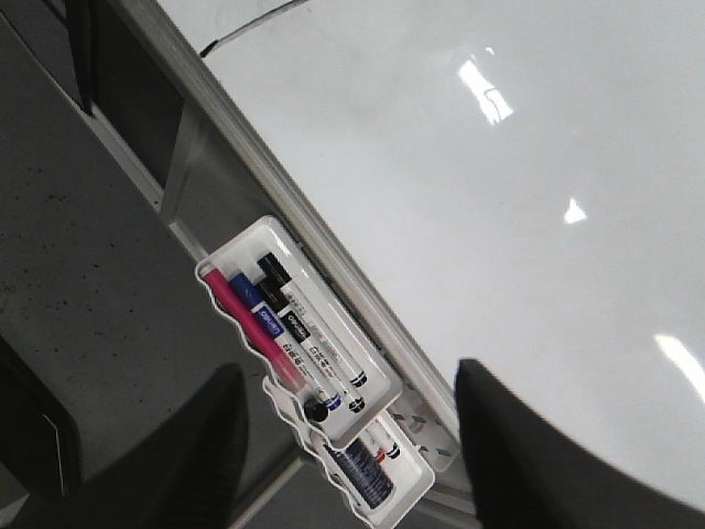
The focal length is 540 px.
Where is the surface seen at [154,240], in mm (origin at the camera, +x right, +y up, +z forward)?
(-414, 25, 1108)

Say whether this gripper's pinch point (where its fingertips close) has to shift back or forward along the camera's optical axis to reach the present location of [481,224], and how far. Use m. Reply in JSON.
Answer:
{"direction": "forward", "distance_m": 0.181}

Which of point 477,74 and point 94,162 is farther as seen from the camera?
point 94,162

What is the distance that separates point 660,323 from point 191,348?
37.58 inches

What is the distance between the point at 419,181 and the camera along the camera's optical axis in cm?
30.2

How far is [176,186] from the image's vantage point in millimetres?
591

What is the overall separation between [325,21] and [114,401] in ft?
3.071

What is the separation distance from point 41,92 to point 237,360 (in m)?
0.675

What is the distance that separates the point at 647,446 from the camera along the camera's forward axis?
308 millimetres

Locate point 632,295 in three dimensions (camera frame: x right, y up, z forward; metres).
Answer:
(0.145, -0.023, 0.286)

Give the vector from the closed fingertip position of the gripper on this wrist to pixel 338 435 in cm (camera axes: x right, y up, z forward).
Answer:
(-1.6, -12.4, 34.5)

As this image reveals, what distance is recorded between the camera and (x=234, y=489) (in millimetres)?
103

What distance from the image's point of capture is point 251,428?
1108 millimetres

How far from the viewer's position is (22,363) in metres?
0.960

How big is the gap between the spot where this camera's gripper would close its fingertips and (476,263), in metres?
0.202

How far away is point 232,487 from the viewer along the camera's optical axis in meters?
0.101

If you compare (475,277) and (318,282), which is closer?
(475,277)

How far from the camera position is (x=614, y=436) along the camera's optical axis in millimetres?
312

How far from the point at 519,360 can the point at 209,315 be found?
0.898m

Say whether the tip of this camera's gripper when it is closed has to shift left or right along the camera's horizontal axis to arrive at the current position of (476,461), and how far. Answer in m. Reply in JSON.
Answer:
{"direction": "right", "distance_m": 0.022}

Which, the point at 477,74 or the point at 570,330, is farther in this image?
the point at 570,330

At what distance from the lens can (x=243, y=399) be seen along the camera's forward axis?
0.357ft

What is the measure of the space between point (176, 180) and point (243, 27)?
305 mm

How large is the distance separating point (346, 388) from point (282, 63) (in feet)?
0.924

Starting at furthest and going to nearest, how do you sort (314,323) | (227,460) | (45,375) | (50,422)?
1. (45,375)
2. (50,422)
3. (314,323)
4. (227,460)

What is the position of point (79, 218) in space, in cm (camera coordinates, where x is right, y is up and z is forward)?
(-54.4, 6.7, 106.7)

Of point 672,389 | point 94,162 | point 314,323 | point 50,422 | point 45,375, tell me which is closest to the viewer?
point 672,389
